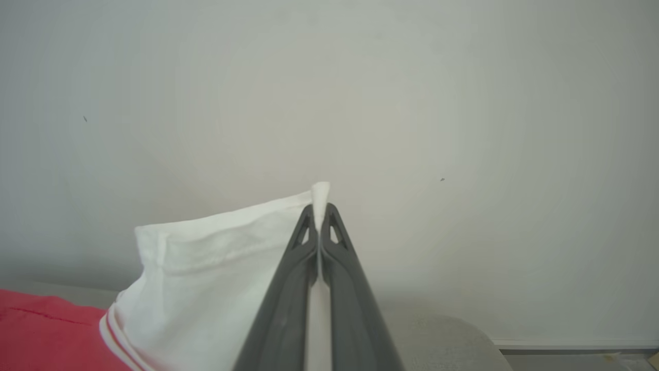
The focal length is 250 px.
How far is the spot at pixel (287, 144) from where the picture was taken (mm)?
I'd say 395 mm.
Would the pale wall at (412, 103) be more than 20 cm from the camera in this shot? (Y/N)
Y.
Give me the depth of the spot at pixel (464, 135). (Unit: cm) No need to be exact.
Roughly 38 cm from the viewpoint.
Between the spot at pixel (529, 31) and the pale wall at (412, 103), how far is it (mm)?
~164 mm
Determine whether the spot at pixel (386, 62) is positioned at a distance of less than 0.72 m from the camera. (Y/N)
Y.
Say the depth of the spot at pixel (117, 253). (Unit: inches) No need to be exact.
The camera is 21 in from the spot at pixel (117, 253).
